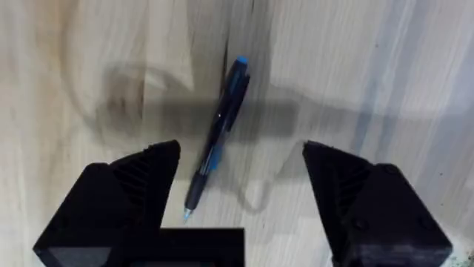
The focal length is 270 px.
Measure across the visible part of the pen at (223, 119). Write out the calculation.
Physical span ≈ 13.1 cm
Edge pixels: (193, 210), (244, 58)
Span in pixels = sqrt((244 - 193)^2 + (210 - 58)^2) = 160 px
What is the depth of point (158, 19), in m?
0.190
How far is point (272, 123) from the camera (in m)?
0.214
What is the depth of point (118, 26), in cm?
19.0
